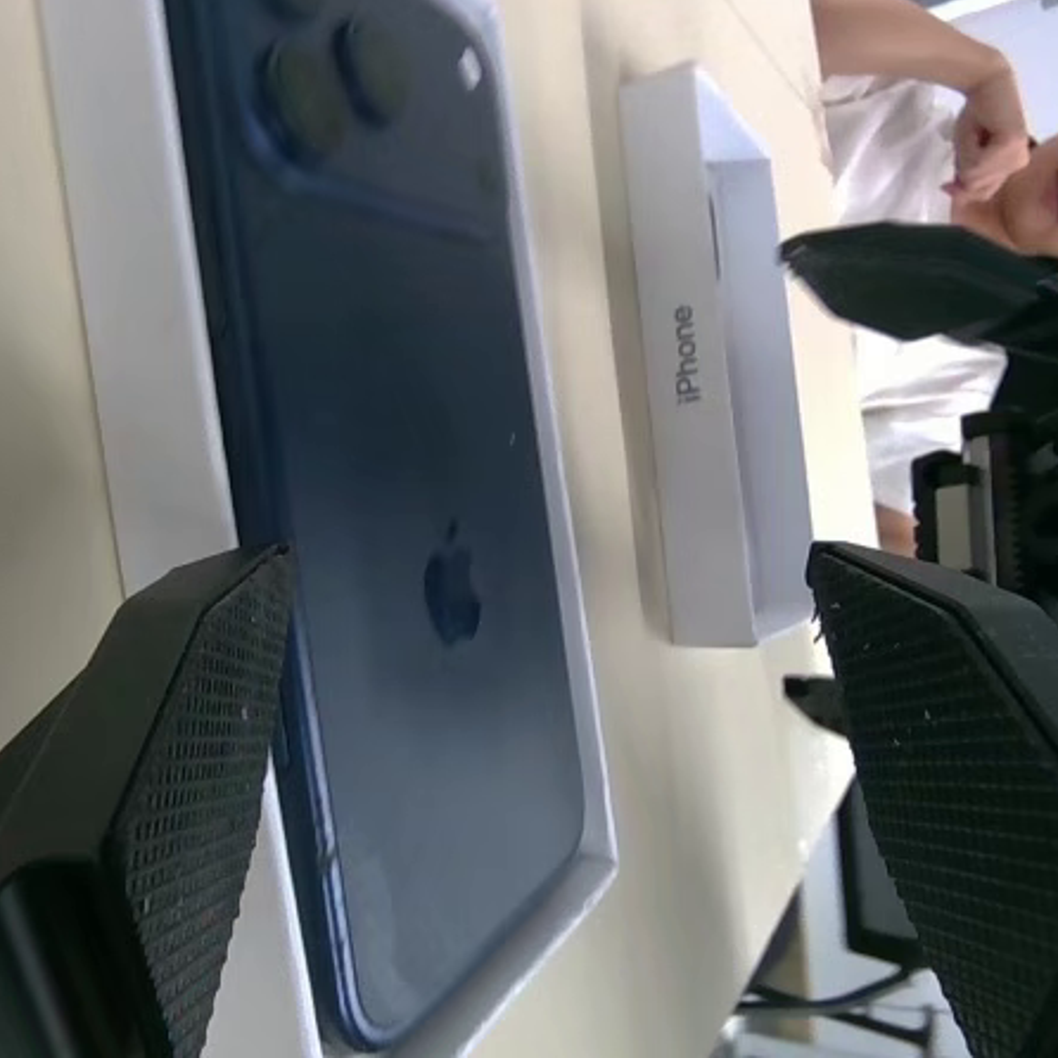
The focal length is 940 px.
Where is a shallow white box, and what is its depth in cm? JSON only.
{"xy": [722, 399], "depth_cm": 28.6}
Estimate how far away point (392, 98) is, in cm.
14.4
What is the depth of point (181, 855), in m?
0.069
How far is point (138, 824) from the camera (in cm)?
6.1
